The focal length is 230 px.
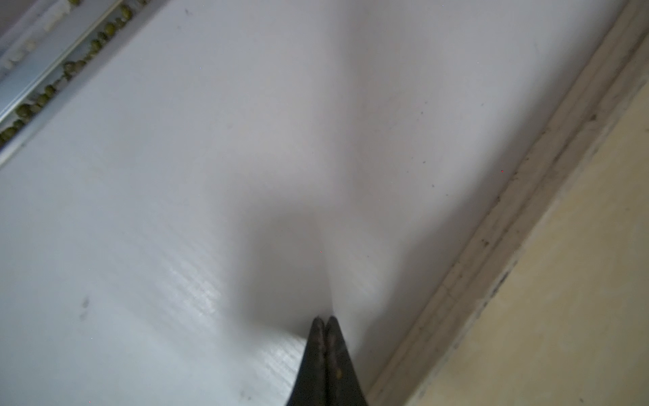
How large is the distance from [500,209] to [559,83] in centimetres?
5.9

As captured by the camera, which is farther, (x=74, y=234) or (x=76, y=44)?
(x=76, y=44)

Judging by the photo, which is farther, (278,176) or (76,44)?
(76,44)

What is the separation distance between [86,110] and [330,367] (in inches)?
4.25

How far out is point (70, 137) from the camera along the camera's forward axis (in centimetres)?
7.3

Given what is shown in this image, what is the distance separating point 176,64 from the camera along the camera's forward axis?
0.076 meters

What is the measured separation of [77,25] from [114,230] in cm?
10.5

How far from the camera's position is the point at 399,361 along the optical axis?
97mm

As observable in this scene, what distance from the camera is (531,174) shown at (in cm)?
9.3

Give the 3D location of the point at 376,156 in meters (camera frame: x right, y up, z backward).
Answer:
(0.021, 0.016, -0.091)

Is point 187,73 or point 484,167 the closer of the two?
point 187,73

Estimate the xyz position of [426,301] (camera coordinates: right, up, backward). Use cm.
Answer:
(4.7, -4.4, -10.3)

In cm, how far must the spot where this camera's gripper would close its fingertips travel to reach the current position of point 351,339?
1.4

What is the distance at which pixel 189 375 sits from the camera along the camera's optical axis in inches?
3.44

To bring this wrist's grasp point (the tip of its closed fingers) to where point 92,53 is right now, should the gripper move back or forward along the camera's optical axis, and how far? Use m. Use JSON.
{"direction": "forward", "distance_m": 0.018}

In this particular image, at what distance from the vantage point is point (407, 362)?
0.302 ft

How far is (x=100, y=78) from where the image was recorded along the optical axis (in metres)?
0.072

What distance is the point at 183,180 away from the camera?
3.13 inches

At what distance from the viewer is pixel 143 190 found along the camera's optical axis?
0.078m

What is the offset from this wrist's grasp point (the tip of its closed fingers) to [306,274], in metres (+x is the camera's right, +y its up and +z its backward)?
(-0.007, 0.022, 0.004)

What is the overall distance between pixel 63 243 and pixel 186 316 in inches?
1.78

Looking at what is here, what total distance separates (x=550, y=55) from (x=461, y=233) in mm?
81

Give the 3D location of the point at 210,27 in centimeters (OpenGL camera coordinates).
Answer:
(-3.8, 5.3, -7.6)

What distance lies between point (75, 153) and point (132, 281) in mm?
43

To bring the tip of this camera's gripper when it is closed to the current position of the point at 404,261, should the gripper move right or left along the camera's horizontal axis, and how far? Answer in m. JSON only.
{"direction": "right", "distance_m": 0.035}
